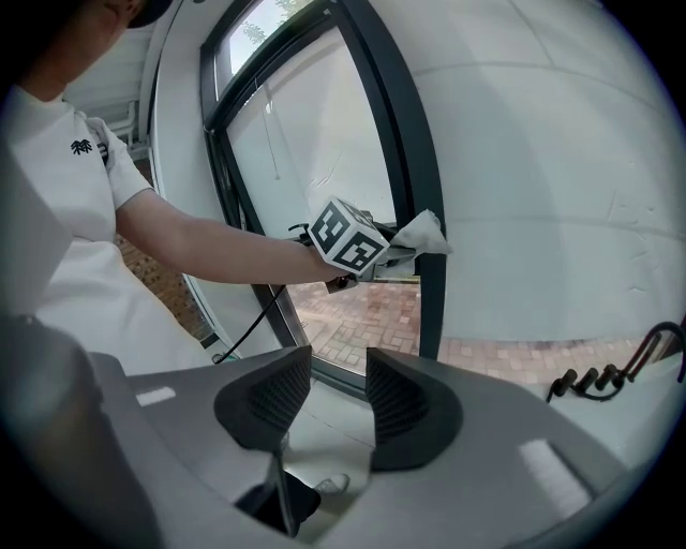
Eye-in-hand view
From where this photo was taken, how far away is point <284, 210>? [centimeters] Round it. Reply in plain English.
The distance between the lens and point <284, 210> is 66 centimeters.
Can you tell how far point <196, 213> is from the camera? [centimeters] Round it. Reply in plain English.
Point <196, 213> is at a depth of 58 centimeters.
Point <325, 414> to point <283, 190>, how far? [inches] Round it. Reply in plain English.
The 3D distance between point <325, 414> and point <283, 190> comes to 46 inches.
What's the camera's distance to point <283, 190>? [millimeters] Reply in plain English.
In this image, the depth of point <283, 190> is roughly 606 millimeters.
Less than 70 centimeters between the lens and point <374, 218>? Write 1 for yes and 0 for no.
1
